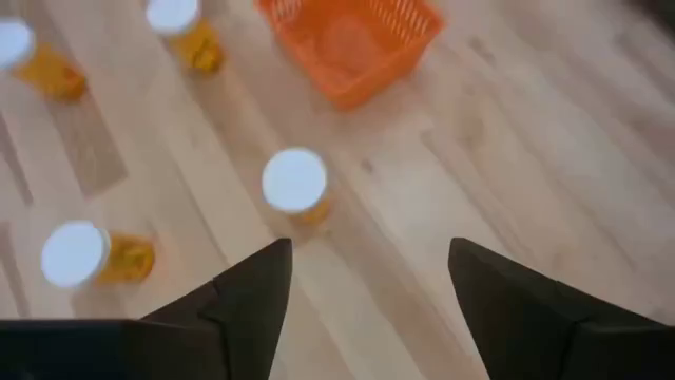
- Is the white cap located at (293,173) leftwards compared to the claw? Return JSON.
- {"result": true}
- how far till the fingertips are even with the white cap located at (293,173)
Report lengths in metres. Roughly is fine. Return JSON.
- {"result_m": 0.13}
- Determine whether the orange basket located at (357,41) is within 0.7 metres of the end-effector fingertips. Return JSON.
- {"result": true}
